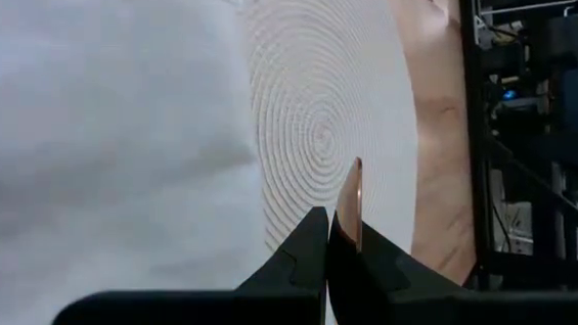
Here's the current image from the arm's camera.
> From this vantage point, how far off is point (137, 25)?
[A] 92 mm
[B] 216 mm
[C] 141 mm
C
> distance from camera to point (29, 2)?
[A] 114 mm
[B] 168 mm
A
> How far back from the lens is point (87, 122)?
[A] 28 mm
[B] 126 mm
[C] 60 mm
B
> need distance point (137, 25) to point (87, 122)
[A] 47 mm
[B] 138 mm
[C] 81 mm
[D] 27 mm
A
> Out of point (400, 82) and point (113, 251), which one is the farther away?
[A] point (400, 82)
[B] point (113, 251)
A
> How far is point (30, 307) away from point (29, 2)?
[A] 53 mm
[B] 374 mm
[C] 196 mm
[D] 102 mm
D
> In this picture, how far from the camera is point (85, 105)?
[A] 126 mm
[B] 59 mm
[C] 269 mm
A
